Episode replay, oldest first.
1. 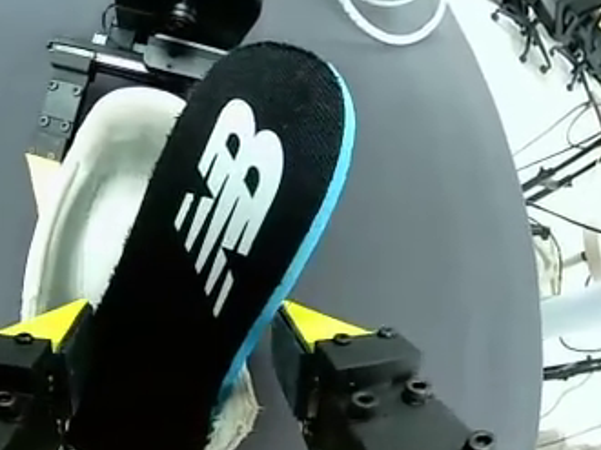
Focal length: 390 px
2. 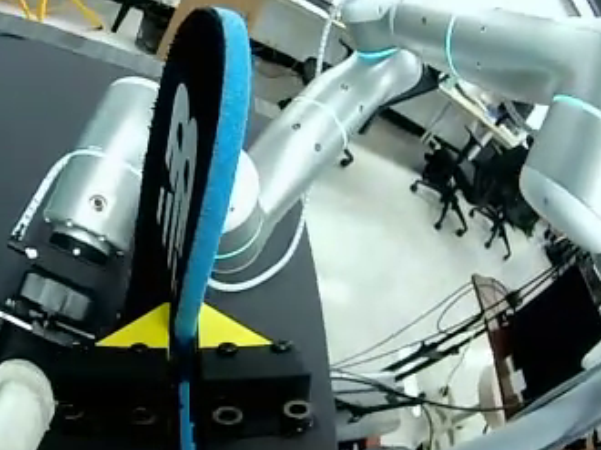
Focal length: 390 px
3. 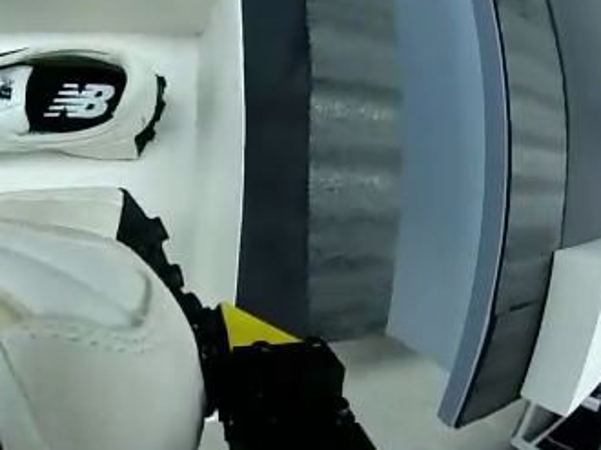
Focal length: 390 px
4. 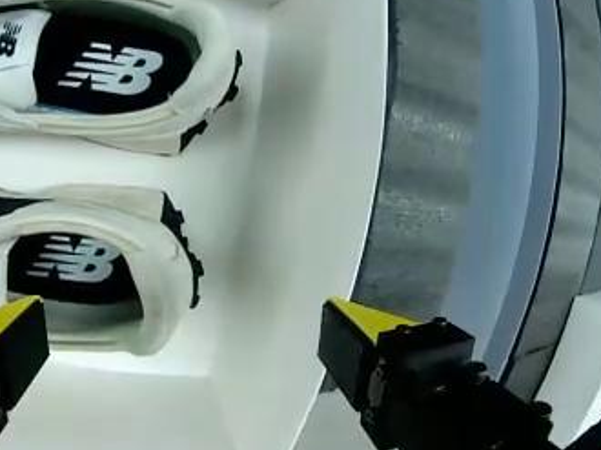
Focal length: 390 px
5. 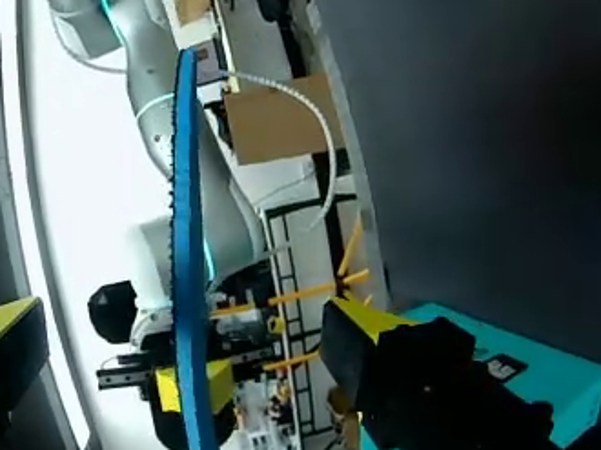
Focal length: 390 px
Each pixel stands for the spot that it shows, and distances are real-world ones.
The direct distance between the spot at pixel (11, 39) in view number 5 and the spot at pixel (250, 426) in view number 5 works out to 400 cm.
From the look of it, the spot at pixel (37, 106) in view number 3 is 25 cm from the camera.
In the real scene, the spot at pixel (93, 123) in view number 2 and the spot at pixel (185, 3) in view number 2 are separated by 197 cm, point to point.
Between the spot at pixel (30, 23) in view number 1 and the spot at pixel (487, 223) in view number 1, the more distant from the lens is the spot at pixel (487, 223) in view number 1.
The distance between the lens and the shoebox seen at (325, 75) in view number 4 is 18 cm.
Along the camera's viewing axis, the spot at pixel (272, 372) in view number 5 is 283 cm out.
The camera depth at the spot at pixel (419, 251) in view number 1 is 30 cm.
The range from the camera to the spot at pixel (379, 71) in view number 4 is 14 cm.
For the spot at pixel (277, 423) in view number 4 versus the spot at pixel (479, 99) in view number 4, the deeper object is the spot at pixel (479, 99) in view number 4.
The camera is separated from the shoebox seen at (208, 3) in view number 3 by 25 cm.
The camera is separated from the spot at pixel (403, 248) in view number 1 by 29 cm.
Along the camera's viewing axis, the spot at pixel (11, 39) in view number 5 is 222 cm out.
